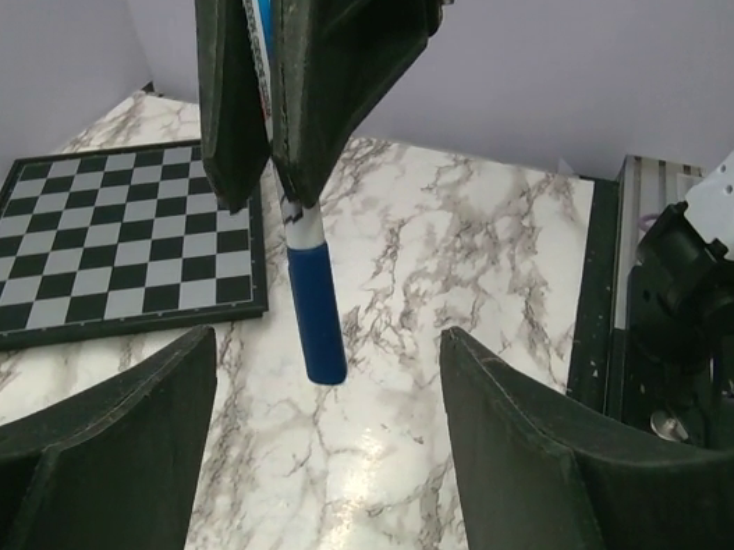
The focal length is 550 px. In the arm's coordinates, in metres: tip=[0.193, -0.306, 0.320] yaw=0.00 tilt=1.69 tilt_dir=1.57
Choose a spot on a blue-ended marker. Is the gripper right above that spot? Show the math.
Blue-ended marker: at (302, 223)
Going straight down, the gripper lands at: (328, 341)
Offset right in the picture ≈ -0.004 m
Offset up in the picture ≈ 0.007 m
Picture right, in the arm's axes = (cos(yaw), sin(yaw)) = (cos(0.00), sin(0.00)) = (1.000, 0.000)
Picture up, in the arm's axes = (-sin(yaw), cos(yaw)) = (0.000, 1.000)
Move = offset right × picture right + offset up × picture up = -0.004 × (1.000, 0.000) + 0.007 × (0.000, 1.000) = (-0.004, 0.007) m
Goal = tip + move = (0.193, -0.306) + (-0.004, 0.007) = (0.189, -0.299) m
Distance to move = √((-0.004)² + 0.007²) = 0.008 m
Lined up (within 0.02 m)? 0.008 < 0.02, so yes
